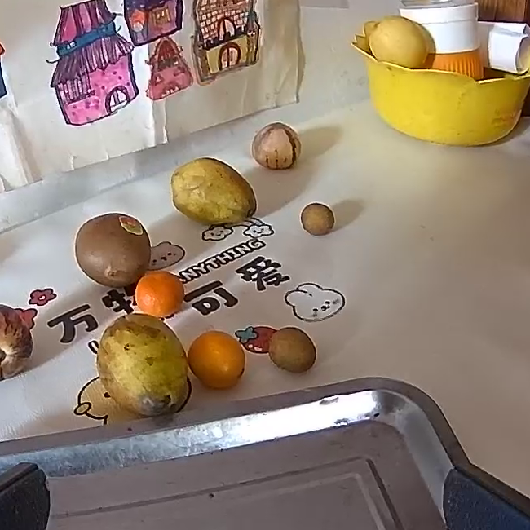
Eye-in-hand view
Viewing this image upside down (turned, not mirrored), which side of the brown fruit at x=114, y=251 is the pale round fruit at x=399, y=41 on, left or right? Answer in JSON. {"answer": "left"}
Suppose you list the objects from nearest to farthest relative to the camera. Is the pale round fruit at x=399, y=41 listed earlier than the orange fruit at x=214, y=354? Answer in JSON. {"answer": "no"}
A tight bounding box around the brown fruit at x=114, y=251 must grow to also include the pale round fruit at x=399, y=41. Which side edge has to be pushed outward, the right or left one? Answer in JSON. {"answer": "right"}
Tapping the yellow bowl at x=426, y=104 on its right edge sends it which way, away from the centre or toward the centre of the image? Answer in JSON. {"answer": "toward the centre"}
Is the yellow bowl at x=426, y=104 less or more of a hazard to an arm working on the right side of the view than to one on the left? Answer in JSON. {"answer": "more"}
